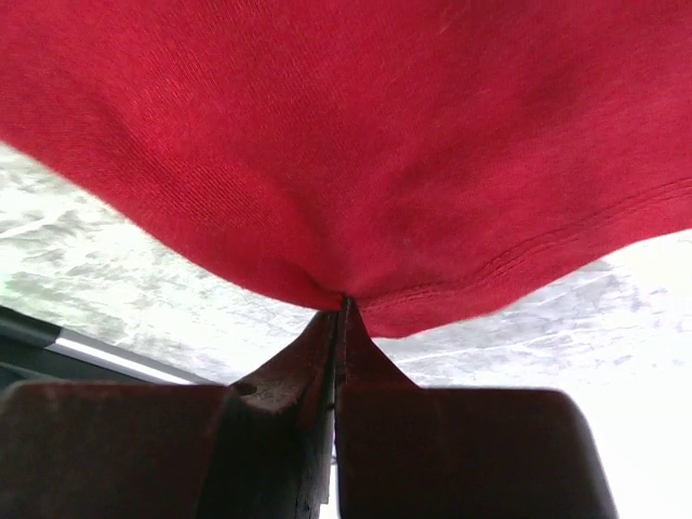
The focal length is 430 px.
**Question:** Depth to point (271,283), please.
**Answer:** 0.13m

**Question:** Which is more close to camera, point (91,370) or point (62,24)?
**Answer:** point (62,24)

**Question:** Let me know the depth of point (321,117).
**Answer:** 0.09m

